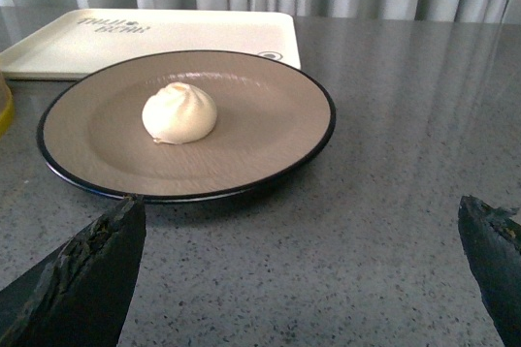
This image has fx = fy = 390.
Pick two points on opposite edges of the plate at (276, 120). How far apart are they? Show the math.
Real span ≈ 21.0 cm
Opposite edges: (38, 140), (334, 111)
Apparent span = √((334 - 38)² + (140 - 111)²) = 297 px
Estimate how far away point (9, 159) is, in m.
0.32
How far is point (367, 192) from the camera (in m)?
0.29
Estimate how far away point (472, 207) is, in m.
0.09
